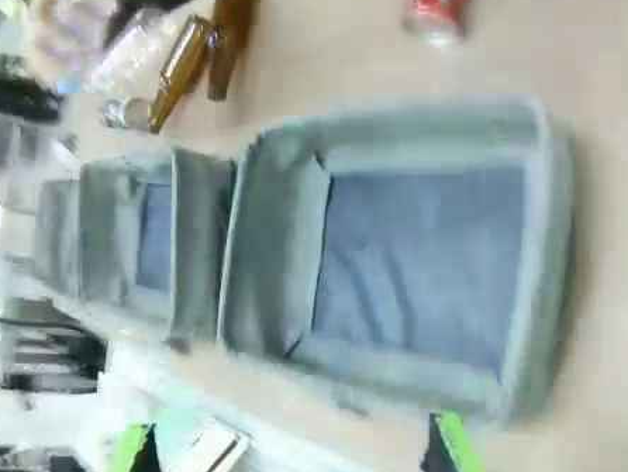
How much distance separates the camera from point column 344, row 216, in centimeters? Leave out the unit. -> 48.1
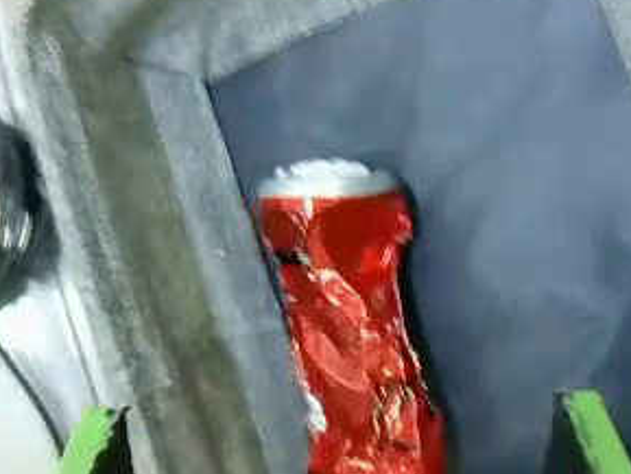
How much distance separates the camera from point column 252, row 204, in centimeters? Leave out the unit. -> 32.2
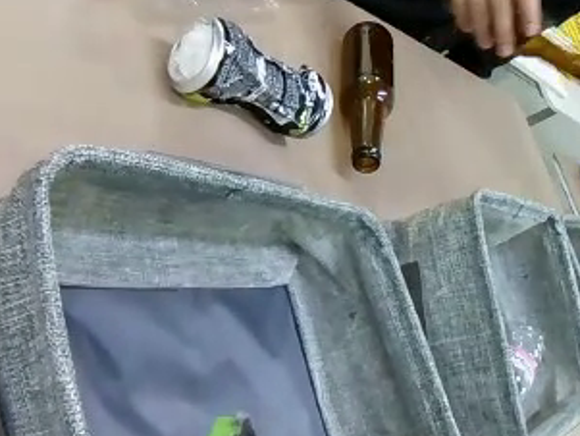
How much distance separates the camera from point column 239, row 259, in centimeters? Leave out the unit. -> 46.0
